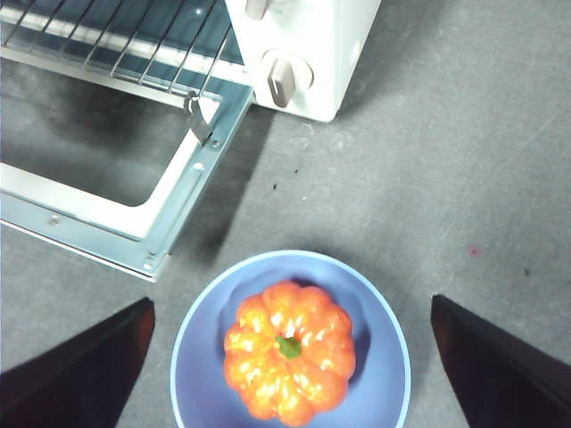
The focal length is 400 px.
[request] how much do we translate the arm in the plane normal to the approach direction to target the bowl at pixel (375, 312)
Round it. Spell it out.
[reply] five centimetres to the right, seven centimetres down
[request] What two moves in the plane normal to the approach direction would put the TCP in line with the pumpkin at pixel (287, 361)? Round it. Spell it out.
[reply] zero centimetres to the left, nine centimetres down
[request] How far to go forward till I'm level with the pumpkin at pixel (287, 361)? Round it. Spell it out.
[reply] eight centimetres
